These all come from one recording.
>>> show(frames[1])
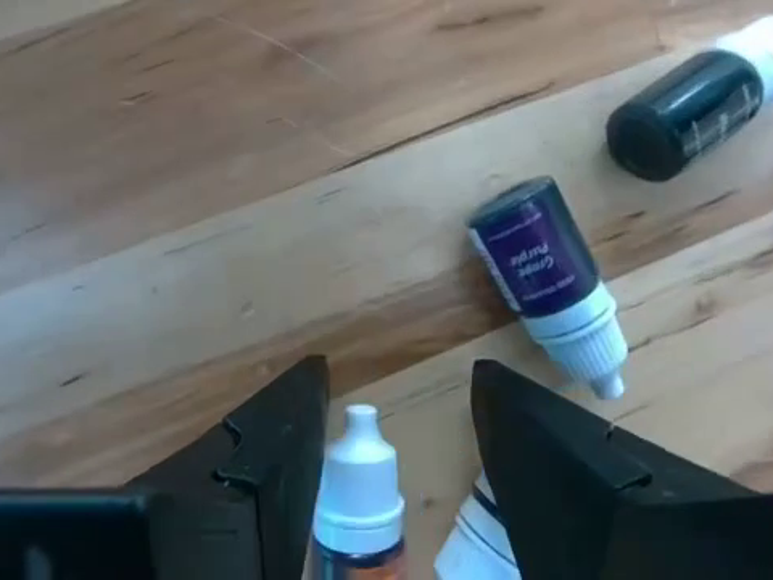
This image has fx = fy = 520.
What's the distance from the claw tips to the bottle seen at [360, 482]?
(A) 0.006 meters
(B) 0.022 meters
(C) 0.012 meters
B
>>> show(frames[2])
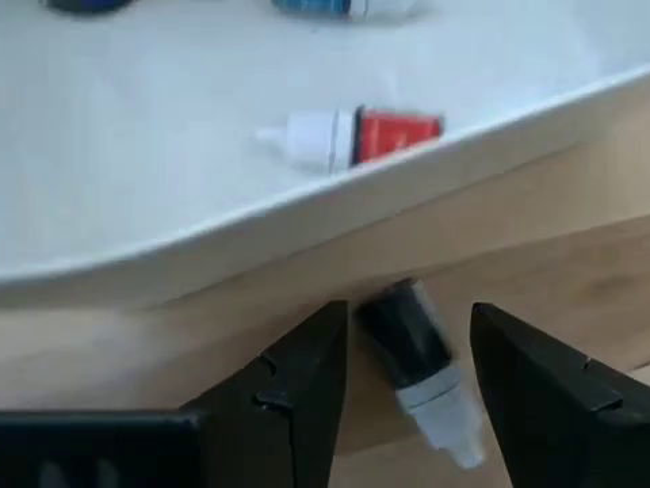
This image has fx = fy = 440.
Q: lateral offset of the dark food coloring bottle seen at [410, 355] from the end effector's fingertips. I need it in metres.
0.002 meters to the left.
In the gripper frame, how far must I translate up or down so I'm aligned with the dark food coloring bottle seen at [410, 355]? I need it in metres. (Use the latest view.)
0.007 meters down.
